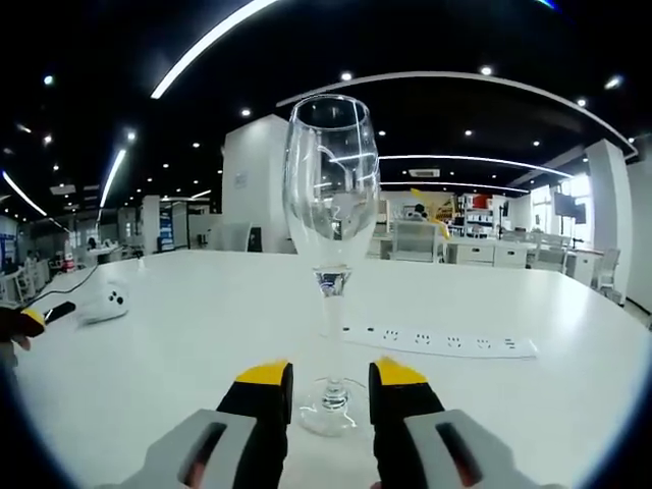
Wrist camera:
pixel (455,179) depth from viewpoint - 4289 mm.
point-to-point distance pixel (438,307)–pixel (376,316) - 126 mm.
farther of pixel (376,316) and pixel (182,406) - Pixel (376,316).
pixel (324,216) depth (from camera) - 110 mm.
measured distance pixel (455,179) to pixel (323,319) - 5350 mm.
viewer distance to pixel (323,319) - 328 mm.
